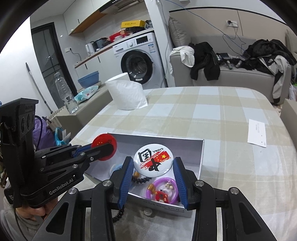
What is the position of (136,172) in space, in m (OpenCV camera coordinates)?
(-0.022, 0.091, 0.199)

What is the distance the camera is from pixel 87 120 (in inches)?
19.81

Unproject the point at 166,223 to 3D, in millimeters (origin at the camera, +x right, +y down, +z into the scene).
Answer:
(24, 141, 120)

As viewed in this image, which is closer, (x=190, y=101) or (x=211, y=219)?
(x=211, y=219)

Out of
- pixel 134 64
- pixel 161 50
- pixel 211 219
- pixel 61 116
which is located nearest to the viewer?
pixel 211 219

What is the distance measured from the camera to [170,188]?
0.522 feet

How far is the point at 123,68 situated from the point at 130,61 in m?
0.126

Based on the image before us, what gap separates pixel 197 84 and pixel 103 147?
3.627 ft

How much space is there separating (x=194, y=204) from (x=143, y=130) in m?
0.256

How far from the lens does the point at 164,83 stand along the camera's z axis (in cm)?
144.9

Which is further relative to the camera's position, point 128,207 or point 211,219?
point 128,207

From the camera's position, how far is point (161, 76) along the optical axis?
1.392m

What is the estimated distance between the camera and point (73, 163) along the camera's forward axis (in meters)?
0.111

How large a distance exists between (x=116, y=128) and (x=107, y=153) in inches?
8.03

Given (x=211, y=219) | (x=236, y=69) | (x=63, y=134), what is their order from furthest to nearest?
(x=236, y=69), (x=63, y=134), (x=211, y=219)

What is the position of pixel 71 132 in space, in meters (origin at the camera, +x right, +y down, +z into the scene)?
(-0.425, 0.059, 0.569)

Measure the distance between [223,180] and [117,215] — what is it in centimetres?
17.7

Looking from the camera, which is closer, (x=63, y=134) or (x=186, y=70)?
(x=63, y=134)

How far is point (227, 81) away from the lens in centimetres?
87.4

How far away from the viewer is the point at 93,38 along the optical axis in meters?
1.879

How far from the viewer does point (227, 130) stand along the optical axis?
0.739 ft

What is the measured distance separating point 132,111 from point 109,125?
9.2cm

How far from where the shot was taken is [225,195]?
58mm
